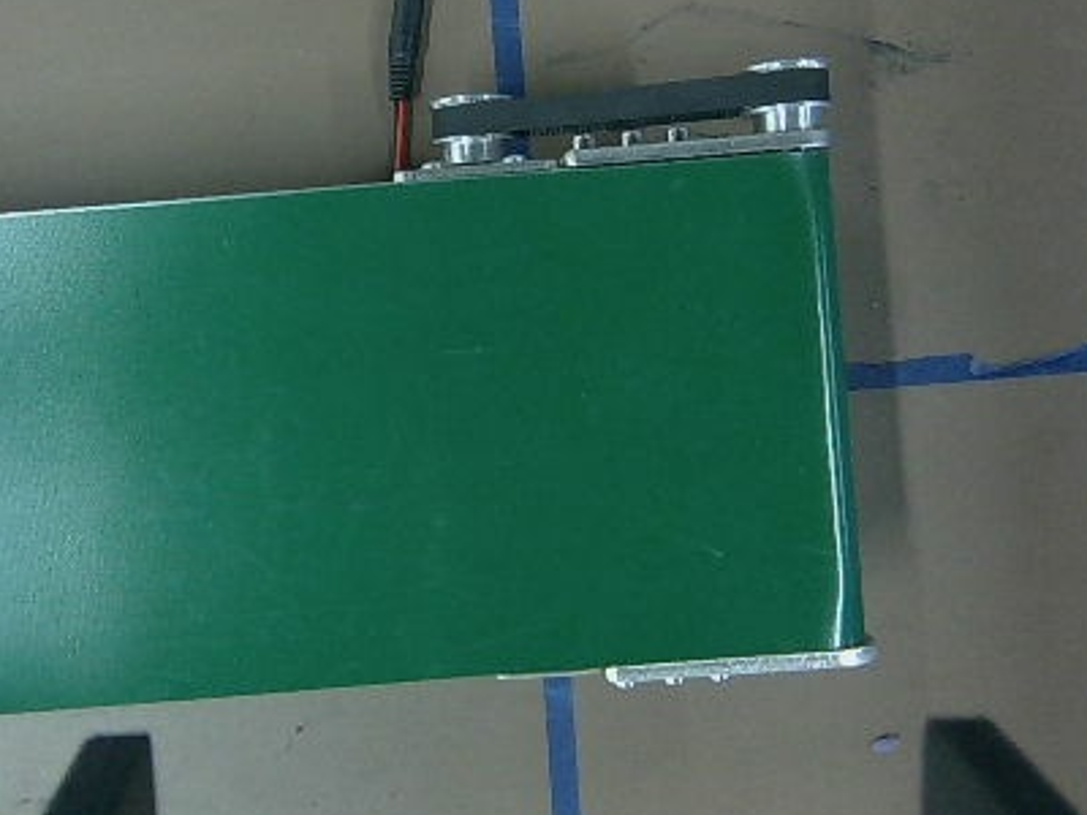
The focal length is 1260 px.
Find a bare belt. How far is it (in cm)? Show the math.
Position in the image: (216, 455)
Edges: (173, 204), (215, 694)
Size in pixels = sqrt((215 - 173)^2 + (694 - 204)^2) = 492 px
Actual size ≈ 14.9 cm
Depth = focal length * actual size / size in pixels = 1260 * 14.9 / 492 = 38.2 cm
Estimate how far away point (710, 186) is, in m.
0.379
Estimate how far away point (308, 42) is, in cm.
44.4
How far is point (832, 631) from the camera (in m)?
0.378
